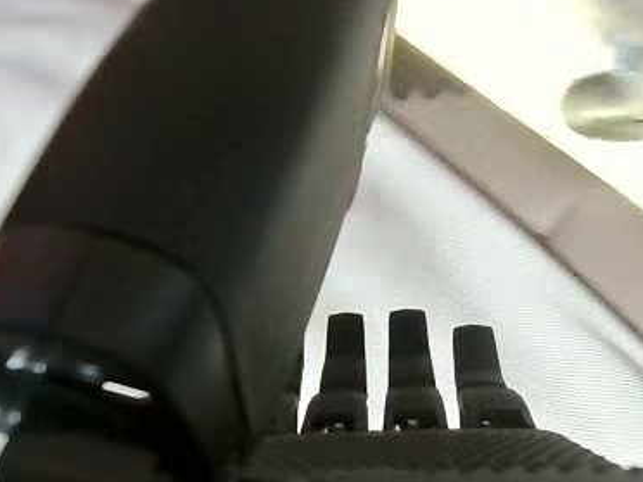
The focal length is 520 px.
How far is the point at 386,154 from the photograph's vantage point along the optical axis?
0.462 metres

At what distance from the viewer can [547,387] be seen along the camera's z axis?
34.6cm

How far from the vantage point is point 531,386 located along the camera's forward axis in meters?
0.345

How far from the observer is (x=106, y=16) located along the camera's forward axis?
519mm
